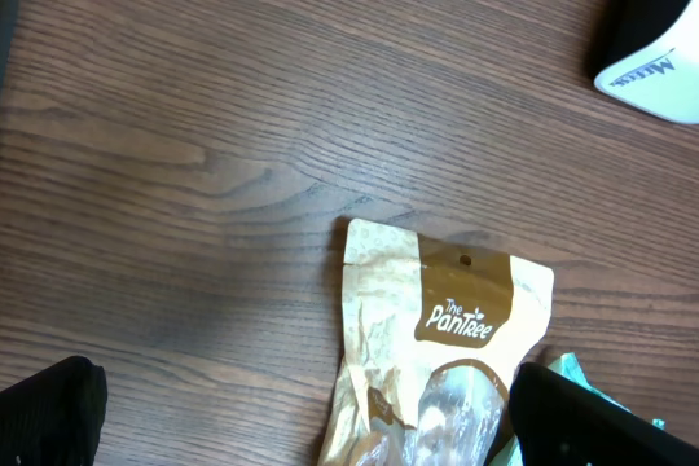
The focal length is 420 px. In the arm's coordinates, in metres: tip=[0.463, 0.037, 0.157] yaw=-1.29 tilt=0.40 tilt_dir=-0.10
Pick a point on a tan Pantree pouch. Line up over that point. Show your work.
Tan Pantree pouch: at (448, 302)
Going straight down, the gripper lands at: (259, 266)
Offset right in the image: about 0.103 m
Offset up in the image: about -0.015 m
Image right, in the arm's axes = (cos(yaw), sin(yaw)) = (cos(-1.29), sin(-1.29)) = (0.277, -0.961)
Image up, in the arm's axes = (-sin(yaw), cos(yaw)) = (0.961, 0.277)
Move = offset right * image right + offset up * image up = 0.103 * (0.277, -0.961) + (-0.015) * (0.961, 0.277) = (0.014, -0.103) m
Goal = tip + move = (0.463, 0.037) + (0.014, -0.103) = (0.477, -0.066) m
Distance to move = sqrt(0.014^2 + (-0.103)^2) = 0.104 m
Lined up before the move (within 0.02 m)? 0.104 >= 0.02, so no
